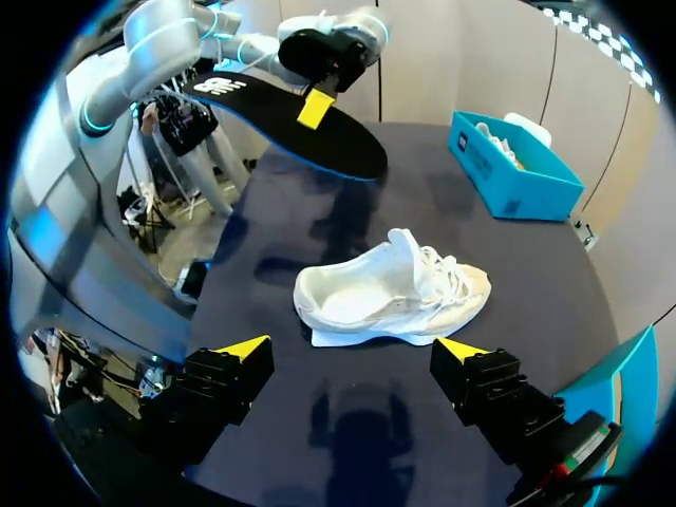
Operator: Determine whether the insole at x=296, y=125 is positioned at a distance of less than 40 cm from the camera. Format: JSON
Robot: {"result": true}
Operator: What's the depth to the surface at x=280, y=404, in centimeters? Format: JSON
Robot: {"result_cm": 25.8}
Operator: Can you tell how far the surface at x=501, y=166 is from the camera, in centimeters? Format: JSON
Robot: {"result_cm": 37.9}
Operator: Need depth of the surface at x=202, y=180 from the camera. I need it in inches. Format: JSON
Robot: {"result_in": 47.6}
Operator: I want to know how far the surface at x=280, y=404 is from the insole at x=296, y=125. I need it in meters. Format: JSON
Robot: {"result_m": 0.348}
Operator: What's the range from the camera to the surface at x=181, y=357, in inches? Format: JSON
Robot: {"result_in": 22.2}
